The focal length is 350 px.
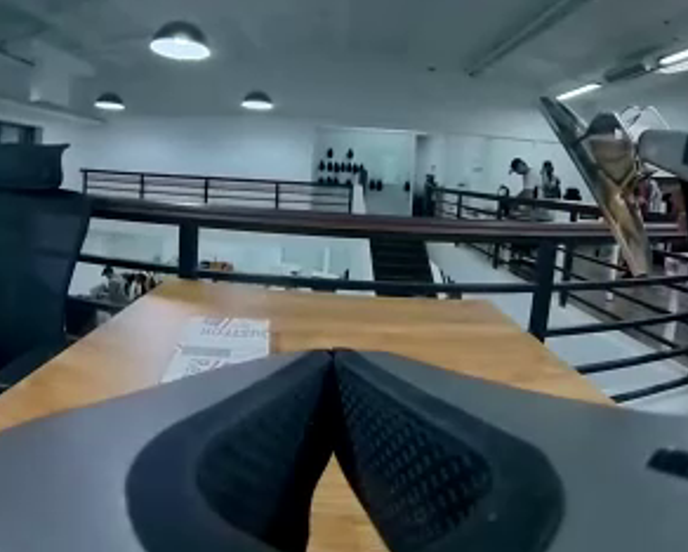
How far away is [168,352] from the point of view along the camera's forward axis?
2.312ft

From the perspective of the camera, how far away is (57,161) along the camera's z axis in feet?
3.12

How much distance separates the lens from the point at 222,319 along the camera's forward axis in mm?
791

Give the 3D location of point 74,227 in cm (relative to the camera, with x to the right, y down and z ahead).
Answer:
(-88.3, -11.4, 100.2)

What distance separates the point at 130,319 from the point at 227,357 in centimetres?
35.3

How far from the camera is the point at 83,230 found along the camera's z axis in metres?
1.02

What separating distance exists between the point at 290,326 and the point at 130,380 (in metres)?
0.39

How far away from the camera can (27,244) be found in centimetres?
98.0

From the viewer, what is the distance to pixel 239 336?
0.72m

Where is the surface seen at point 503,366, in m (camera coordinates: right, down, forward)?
(0.342, 0.208, 0.764)

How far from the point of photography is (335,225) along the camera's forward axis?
1.20 meters

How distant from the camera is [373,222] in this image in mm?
1217

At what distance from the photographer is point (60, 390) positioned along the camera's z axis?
20.31 inches

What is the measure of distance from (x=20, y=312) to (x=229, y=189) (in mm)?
7009

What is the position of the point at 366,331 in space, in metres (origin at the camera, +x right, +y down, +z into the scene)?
(0.054, 0.135, 0.888)
